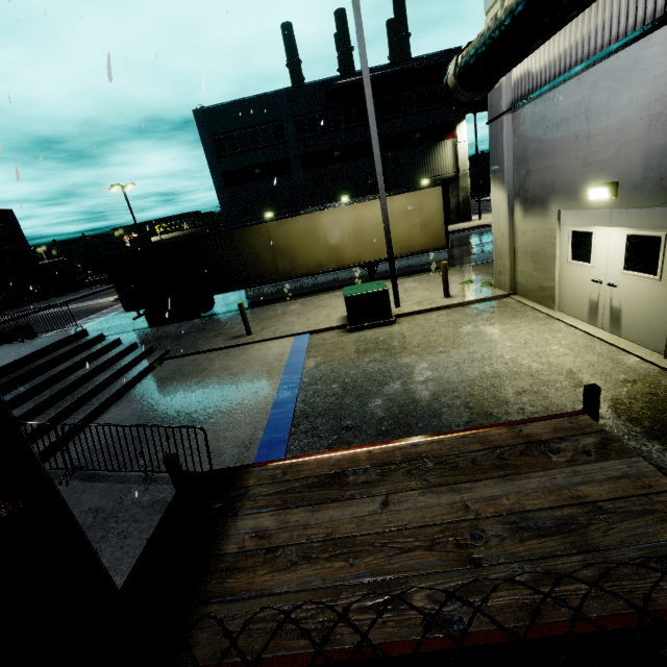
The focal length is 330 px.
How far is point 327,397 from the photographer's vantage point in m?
6.88

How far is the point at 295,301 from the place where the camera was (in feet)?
50.0

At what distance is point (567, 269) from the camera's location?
7.93 metres

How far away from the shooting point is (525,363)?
661 centimetres

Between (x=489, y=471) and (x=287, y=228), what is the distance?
14205mm

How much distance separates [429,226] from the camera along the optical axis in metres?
14.5

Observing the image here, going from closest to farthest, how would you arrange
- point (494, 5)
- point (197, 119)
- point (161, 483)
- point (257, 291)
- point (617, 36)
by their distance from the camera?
point (161, 483), point (617, 36), point (494, 5), point (257, 291), point (197, 119)

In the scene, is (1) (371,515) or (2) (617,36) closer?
(1) (371,515)

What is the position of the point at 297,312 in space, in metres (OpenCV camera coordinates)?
(-1.44, -0.86, 13.37)

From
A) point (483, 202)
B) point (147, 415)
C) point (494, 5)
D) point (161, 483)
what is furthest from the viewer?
point (483, 202)

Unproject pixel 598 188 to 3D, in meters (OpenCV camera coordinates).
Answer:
(4.95, -2.71, 6.22)

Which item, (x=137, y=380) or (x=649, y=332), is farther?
(x=137, y=380)

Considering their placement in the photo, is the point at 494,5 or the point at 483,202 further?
the point at 483,202

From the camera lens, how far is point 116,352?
34.6ft

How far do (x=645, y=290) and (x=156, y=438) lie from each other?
9.53 metres

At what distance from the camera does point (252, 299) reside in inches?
754

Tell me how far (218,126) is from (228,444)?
34.8 metres

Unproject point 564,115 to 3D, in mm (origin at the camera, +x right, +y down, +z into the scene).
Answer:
(4845, -4583, 7000)

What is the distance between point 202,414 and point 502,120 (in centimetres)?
1064

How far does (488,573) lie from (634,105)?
24.9 ft

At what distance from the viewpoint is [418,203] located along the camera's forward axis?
46.6 ft

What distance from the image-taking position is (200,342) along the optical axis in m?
12.0

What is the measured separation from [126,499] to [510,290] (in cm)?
1085
